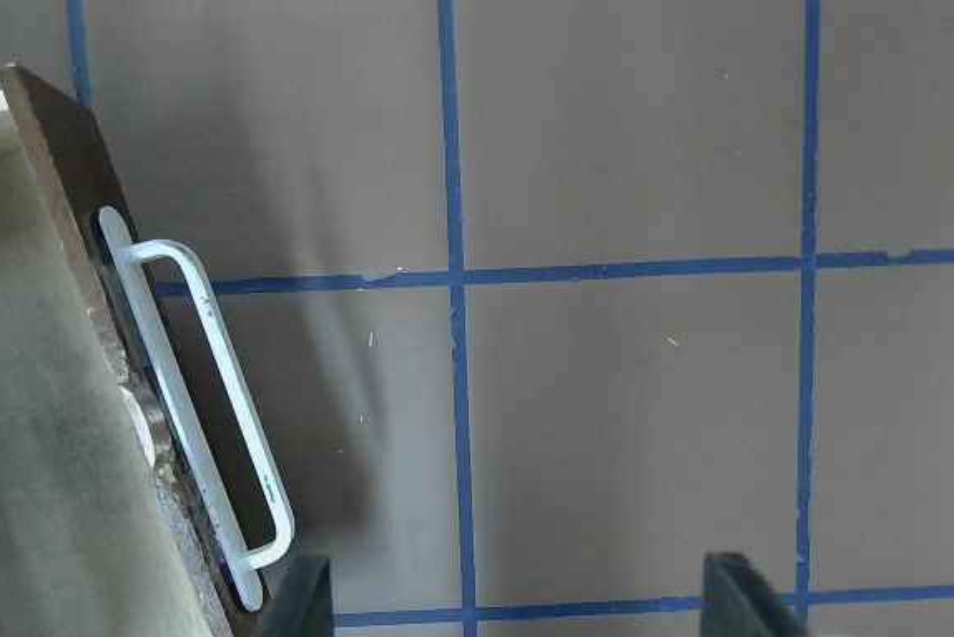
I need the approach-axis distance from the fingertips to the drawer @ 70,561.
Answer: Approximately 0.234 m.
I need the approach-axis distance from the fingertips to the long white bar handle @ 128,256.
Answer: Approximately 0.215 m.
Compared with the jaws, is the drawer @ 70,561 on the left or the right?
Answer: Left.
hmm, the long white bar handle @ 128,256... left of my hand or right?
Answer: Left.
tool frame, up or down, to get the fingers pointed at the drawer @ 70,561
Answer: Down.
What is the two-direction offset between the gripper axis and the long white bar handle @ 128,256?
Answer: Left 0.171 m, up 0.060 m.
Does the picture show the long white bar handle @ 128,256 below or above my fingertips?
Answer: Above.
